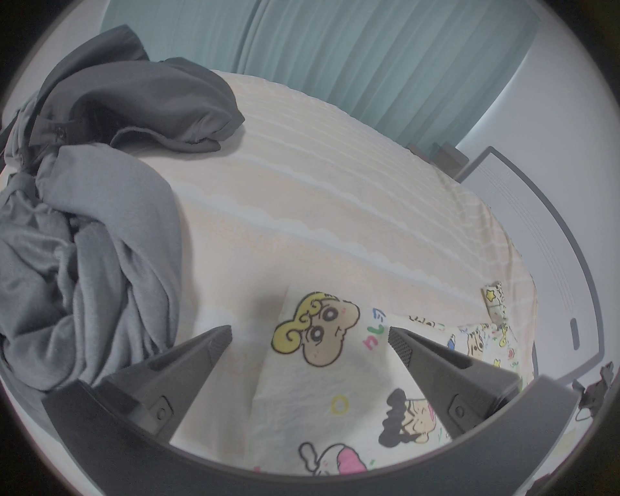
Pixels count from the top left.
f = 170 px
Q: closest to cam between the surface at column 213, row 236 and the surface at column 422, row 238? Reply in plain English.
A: The surface at column 213, row 236 sits closer.
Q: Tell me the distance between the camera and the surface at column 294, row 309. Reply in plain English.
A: Roughly 8.1cm.
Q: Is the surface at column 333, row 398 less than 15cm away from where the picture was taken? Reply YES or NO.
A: YES
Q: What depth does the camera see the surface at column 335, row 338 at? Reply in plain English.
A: Approximately 8.1cm.
